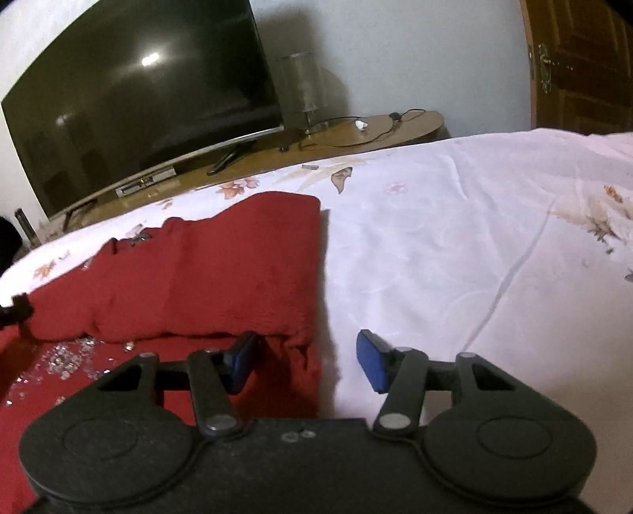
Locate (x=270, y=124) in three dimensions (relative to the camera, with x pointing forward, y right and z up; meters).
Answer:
(0.775, -0.116, 0.417)

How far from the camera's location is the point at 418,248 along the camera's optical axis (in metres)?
0.208

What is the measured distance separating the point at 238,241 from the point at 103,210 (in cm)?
103.2

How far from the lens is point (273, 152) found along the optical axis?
31.71 inches

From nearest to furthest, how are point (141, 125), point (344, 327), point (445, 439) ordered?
point (445, 439) < point (344, 327) < point (141, 125)

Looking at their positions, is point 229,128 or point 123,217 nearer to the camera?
point 123,217

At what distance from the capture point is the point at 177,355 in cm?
16.3

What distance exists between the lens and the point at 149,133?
0.767 m

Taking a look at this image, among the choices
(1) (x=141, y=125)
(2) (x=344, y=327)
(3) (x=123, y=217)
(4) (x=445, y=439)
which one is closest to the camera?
(4) (x=445, y=439)

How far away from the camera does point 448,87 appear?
0.856 meters

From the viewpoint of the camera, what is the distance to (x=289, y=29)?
76.7 centimetres

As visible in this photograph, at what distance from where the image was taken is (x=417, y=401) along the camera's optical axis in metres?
0.064

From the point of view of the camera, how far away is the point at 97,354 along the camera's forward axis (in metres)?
0.190

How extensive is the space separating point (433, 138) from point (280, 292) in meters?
0.760

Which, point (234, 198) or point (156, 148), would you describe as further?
point (156, 148)

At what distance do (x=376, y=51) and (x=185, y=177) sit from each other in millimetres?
789

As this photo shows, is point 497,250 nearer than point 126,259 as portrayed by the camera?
Yes

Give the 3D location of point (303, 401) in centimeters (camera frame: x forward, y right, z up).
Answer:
(12.8, -0.3, -6.2)

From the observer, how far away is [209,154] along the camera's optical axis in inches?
34.21

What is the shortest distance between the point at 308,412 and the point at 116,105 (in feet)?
3.386

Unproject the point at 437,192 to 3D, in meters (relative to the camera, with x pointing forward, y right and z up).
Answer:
(0.267, 0.126, 0.076)

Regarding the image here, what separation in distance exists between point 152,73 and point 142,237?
2.215 ft

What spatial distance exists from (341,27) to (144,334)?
107.3cm
